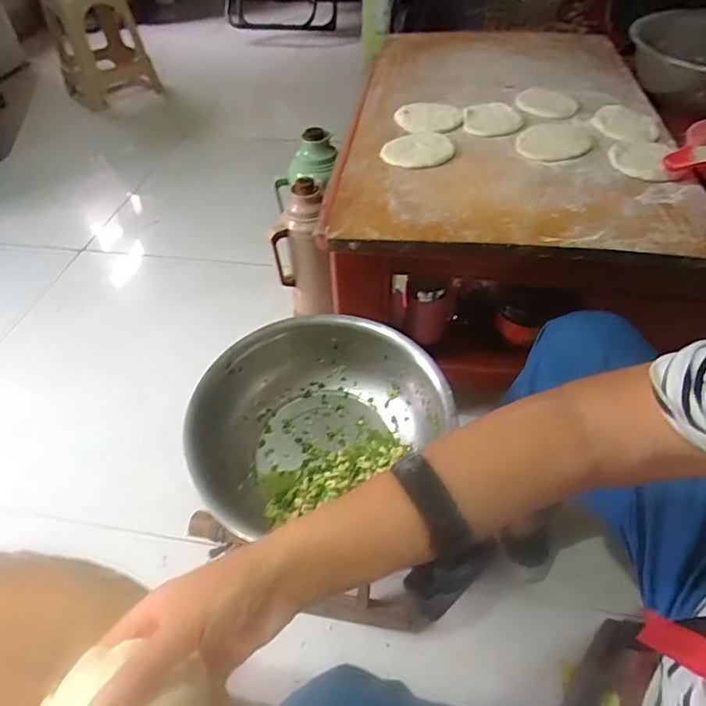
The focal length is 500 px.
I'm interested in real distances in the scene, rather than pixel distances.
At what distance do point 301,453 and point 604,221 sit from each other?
20.04 inches

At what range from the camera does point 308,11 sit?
244.7 cm

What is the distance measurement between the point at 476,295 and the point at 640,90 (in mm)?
460

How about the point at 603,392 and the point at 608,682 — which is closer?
the point at 603,392

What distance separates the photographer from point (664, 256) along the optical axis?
61.3 centimetres

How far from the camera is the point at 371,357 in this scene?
0.744 m

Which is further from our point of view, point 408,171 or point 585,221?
point 408,171

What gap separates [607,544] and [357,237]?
631 millimetres

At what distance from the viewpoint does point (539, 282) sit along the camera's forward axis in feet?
2.301

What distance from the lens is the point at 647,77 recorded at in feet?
2.878

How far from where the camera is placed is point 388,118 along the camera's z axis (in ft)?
2.890

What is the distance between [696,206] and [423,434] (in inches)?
19.24

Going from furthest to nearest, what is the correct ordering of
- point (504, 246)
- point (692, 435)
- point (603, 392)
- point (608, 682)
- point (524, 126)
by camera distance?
point (524, 126) > point (608, 682) > point (504, 246) > point (603, 392) > point (692, 435)

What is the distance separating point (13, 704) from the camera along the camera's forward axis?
1.205ft

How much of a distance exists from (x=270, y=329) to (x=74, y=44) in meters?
1.998

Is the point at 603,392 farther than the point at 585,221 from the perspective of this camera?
No

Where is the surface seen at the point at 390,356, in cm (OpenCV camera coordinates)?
(5.4, 0.5, 73.3)

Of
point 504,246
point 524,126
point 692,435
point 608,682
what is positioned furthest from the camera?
point 524,126

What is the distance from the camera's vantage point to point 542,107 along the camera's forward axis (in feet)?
2.839

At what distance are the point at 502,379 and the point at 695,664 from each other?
0.590 meters

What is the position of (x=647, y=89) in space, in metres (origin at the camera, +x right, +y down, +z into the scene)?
(0.523, -0.469, 0.892)

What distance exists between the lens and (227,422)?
0.695m

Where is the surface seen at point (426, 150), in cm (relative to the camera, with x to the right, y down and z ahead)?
(11.4, -31.5, 77.9)
